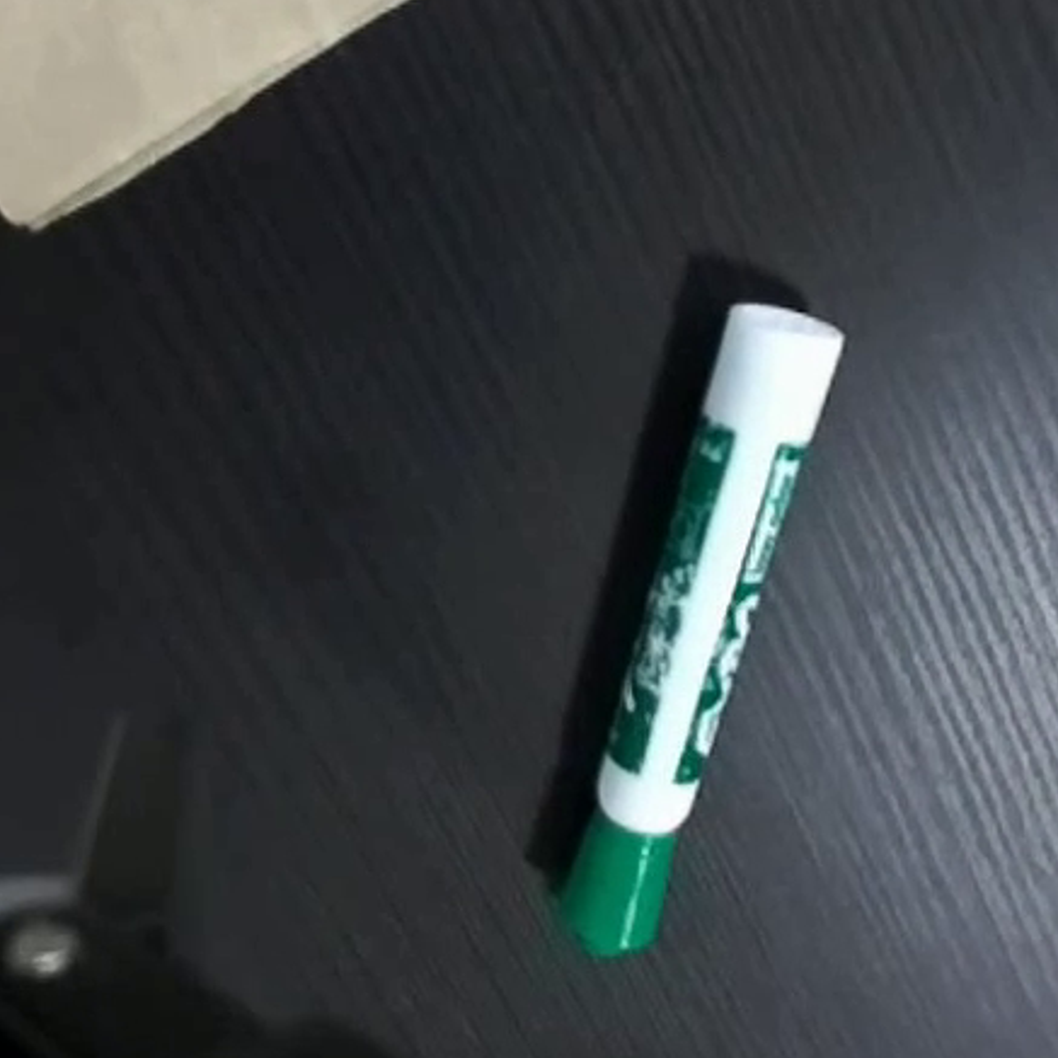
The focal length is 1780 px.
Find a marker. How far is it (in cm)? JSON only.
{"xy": [710, 606], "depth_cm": 29.0}
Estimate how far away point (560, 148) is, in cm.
27.9
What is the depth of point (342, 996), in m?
0.339
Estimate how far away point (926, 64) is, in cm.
27.4
